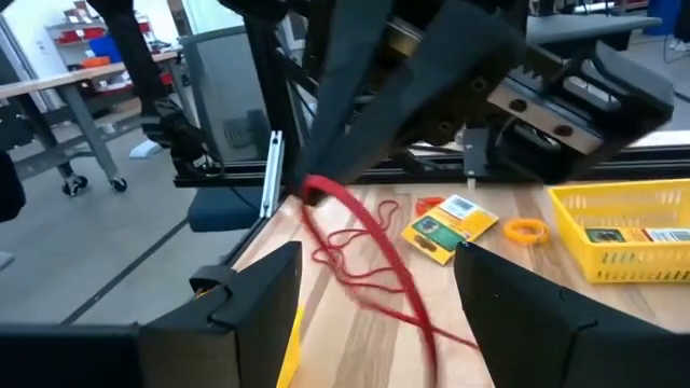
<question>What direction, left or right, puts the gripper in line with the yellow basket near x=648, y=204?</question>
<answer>From what I can see, right.</answer>
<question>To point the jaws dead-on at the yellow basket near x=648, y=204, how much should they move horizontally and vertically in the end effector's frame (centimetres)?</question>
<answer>The gripper should go 32.9 cm right and 9.0 cm down.</answer>
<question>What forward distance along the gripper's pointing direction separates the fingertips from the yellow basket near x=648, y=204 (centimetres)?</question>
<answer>26.5 cm.</answer>
